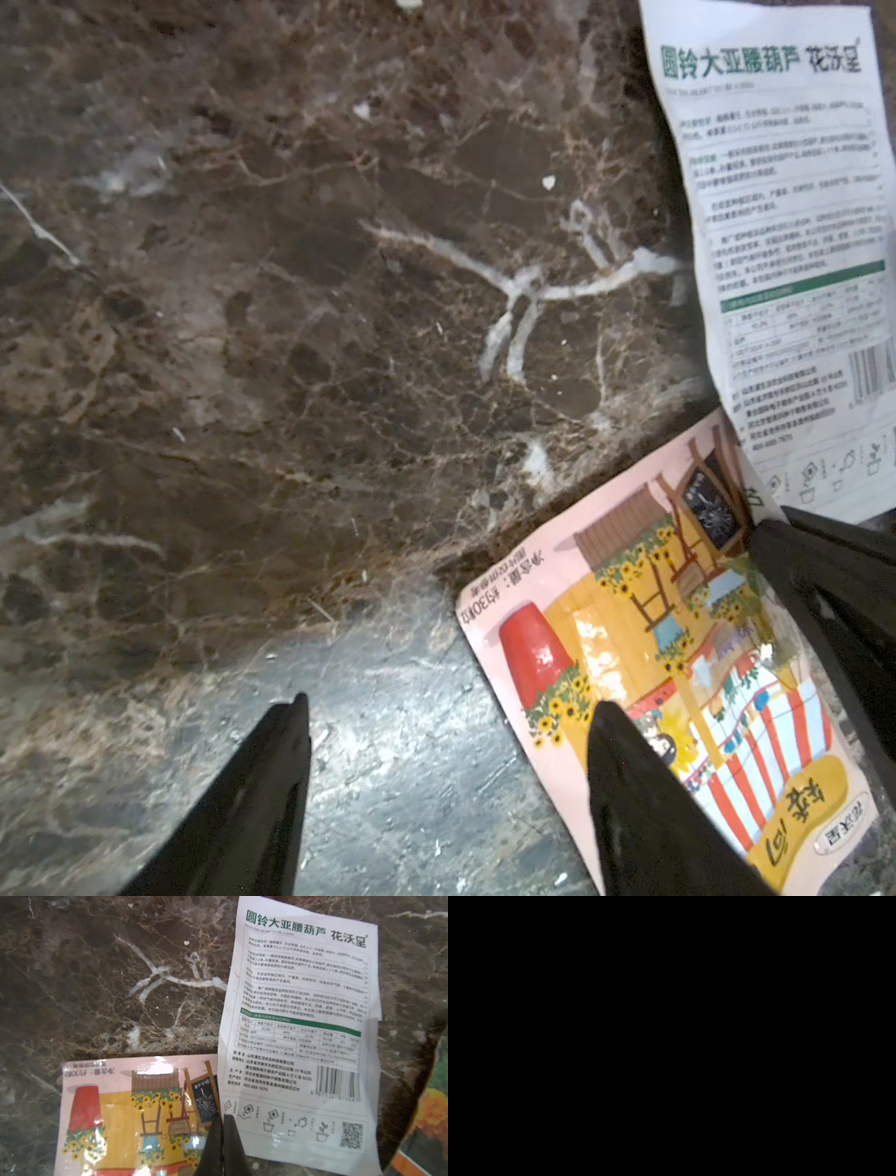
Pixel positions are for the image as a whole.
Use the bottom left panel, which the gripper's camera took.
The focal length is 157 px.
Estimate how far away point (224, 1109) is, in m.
0.102
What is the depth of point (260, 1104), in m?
0.103
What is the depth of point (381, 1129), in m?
0.104
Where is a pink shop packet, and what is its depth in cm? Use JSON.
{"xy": [136, 1114], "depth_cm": 10.0}
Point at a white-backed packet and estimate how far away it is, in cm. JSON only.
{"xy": [300, 1017], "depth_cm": 11.2}
